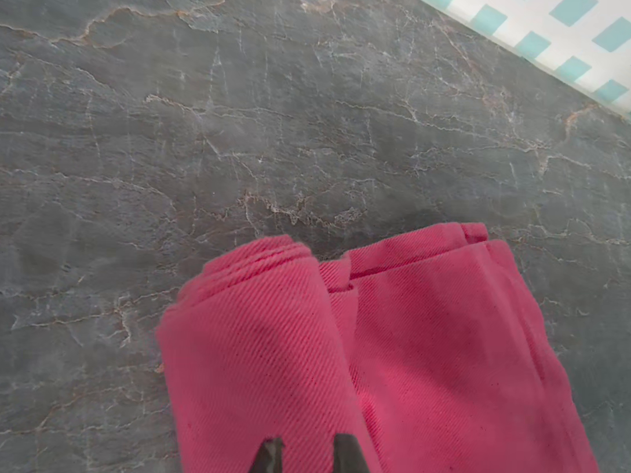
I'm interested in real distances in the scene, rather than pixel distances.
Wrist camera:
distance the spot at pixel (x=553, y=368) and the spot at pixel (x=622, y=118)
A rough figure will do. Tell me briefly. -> They're about 0.32 metres apart.
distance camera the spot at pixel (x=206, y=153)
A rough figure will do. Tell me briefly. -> About 0.24 metres.
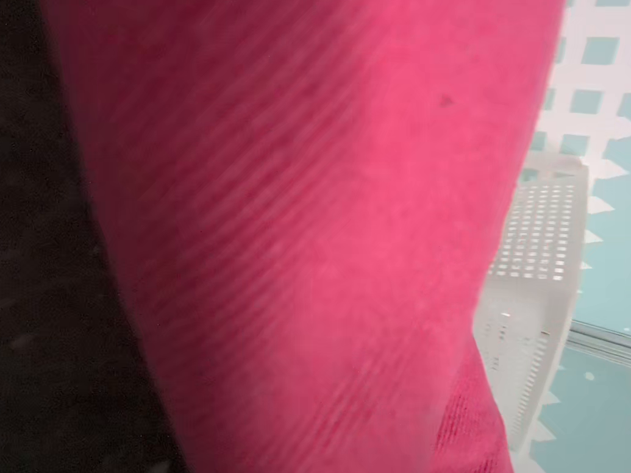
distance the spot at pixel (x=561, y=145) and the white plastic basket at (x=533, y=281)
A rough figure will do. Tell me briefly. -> They're about 0.22 metres apart.
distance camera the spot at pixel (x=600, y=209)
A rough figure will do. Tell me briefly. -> About 0.57 metres.
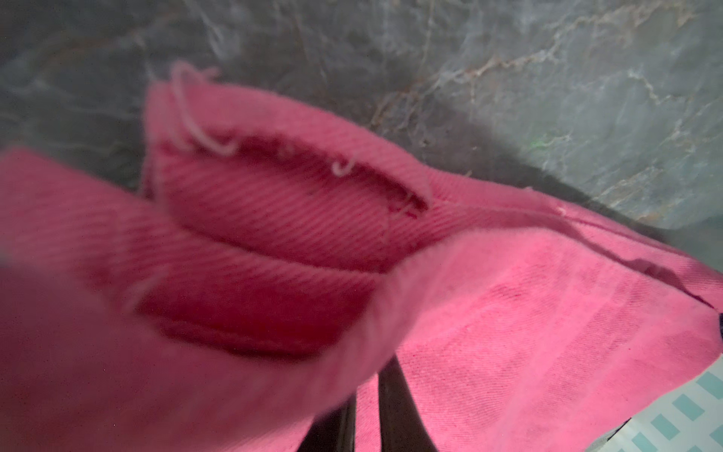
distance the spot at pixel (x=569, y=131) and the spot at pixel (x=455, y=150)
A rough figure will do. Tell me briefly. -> They're about 0.05 metres apart.
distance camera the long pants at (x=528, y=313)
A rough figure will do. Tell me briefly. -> About 0.12 metres.
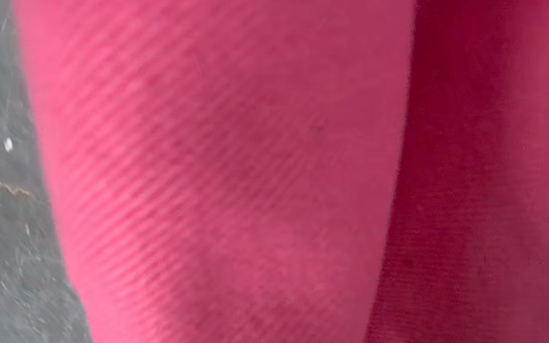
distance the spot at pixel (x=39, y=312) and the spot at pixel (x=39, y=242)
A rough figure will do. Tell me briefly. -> They're about 0.04 metres apart.
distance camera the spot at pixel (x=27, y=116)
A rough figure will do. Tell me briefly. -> About 0.21 metres.
